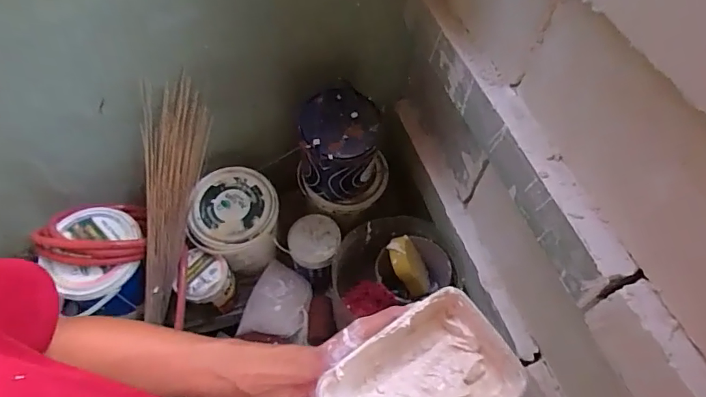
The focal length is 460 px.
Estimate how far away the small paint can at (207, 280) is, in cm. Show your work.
Endpoints: (221, 256), (222, 312)
True size ≈ 11.2 cm
Size in the image = √((222 − 221)² + (312 − 256)²) = 56 px
Depth = focal length × true size ÷ size in the image = 460 × 11.2 ÷ 56 = 92.0 cm
